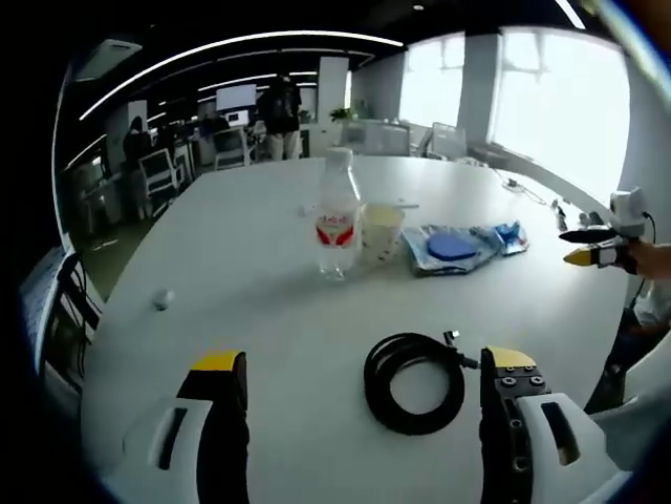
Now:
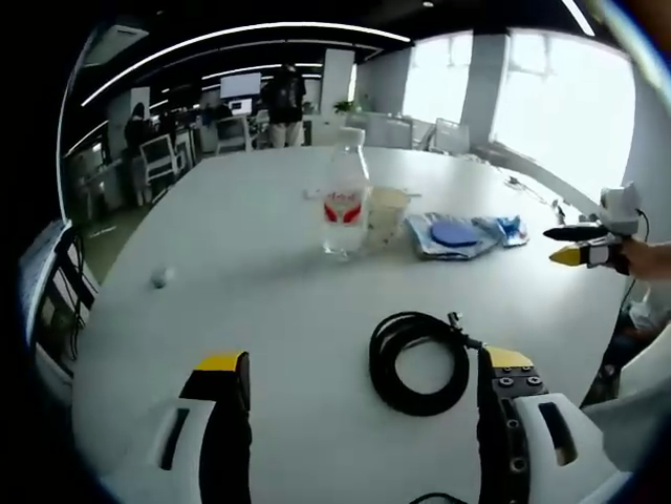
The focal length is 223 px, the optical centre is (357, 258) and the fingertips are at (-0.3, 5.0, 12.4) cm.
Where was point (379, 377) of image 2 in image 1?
[374, 398]
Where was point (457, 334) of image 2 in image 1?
[453, 353]
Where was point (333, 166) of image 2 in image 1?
[324, 189]
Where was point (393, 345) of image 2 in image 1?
[389, 366]
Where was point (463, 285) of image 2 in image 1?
[461, 299]
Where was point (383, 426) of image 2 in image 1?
[378, 446]
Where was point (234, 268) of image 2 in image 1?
[232, 290]
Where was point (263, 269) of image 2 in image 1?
[261, 291]
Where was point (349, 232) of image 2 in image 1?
[343, 253]
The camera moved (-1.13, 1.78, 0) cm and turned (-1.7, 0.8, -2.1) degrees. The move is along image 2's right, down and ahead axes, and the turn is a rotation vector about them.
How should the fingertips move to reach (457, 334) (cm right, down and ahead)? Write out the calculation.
In image 1: (453, 353)
Lens distortion: too large to triangulate
Depth by eye ≈ 21.5 cm
Right of the camera ≈ 10.8 cm
Down from the camera ≈ 8.2 cm
From the fingertips = (right, down, depth) − fingertips = (10.8, 8.2, 21.5) − (-0.3, 5.0, 12.4) = (11.1, 3.2, 9.1) cm
If I closed now, would that point be between the fingertips? no
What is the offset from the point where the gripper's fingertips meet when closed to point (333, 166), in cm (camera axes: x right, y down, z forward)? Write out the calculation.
In image 1: (324, 189)
Lens distortion: too large to triangulate
Depth by eye ≈ 23.6 cm
Right of the camera ≈ -2.7 cm
Down from the camera ≈ -10.4 cm
From the fingertips = (right, down, depth) − fingertips = (-2.7, -10.4, 23.6) − (-0.3, 5.0, 12.4) = (-2.4, -15.4, 11.2) cm
If I closed now, would that point be between the fingertips? no
